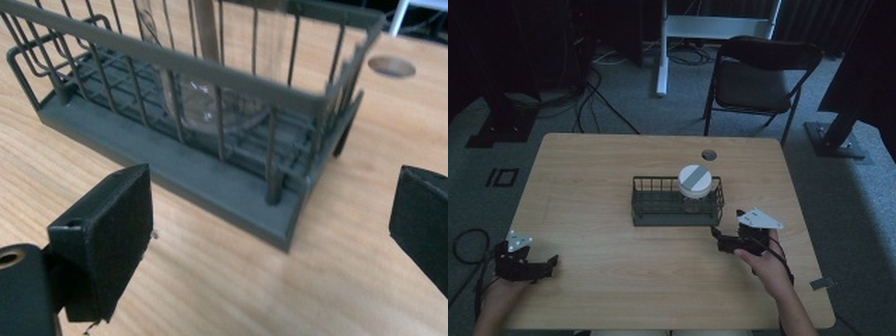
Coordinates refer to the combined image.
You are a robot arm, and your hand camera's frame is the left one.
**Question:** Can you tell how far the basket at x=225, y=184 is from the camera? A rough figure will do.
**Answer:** ~0.19 m

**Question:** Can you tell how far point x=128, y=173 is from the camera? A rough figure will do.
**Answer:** ~0.09 m

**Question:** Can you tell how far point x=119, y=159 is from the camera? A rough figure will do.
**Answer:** ~0.22 m

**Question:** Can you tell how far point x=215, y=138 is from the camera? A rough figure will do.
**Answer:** ~0.21 m

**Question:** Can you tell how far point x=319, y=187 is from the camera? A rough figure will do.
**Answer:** ~0.21 m

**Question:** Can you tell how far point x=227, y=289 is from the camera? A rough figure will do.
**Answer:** ~0.16 m

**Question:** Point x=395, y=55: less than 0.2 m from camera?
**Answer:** no

